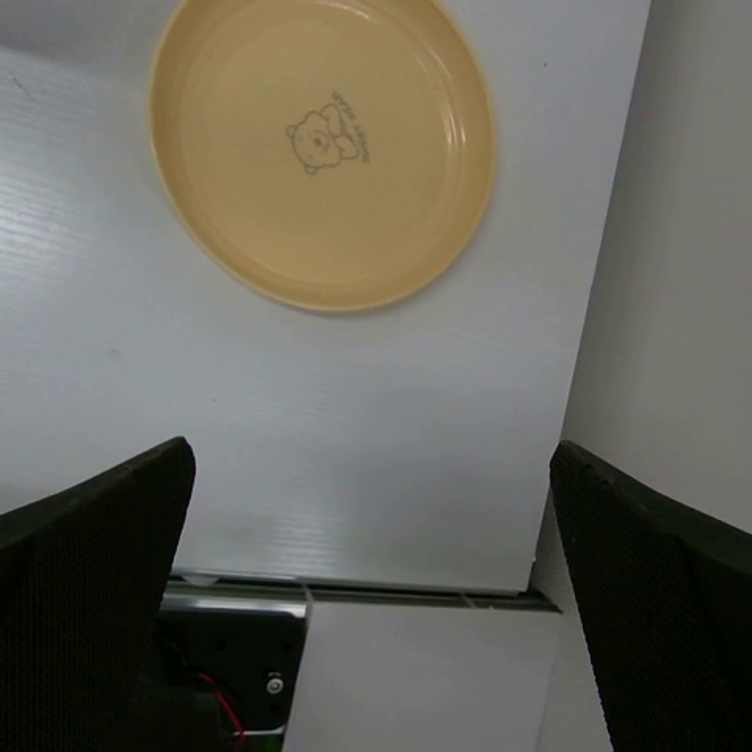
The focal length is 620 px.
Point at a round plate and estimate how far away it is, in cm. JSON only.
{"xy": [323, 132], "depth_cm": 35.9}
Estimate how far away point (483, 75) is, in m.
0.368
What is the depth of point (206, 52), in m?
0.332
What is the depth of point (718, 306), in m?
0.377
